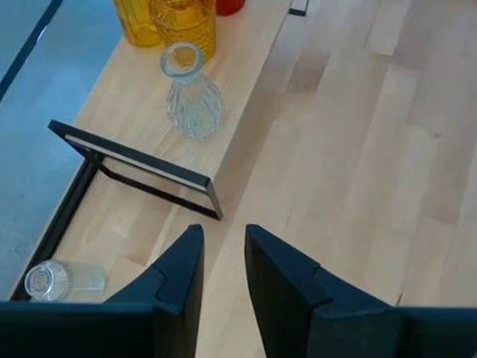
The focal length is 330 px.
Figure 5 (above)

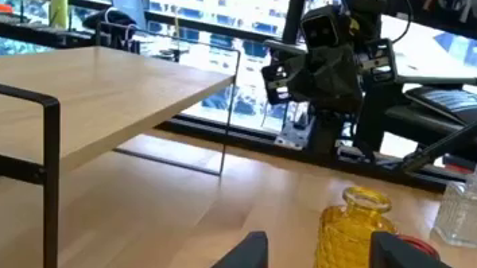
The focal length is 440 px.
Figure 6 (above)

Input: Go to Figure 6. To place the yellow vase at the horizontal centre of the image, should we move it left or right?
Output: Left.
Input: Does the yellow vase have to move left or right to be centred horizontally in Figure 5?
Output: Right.
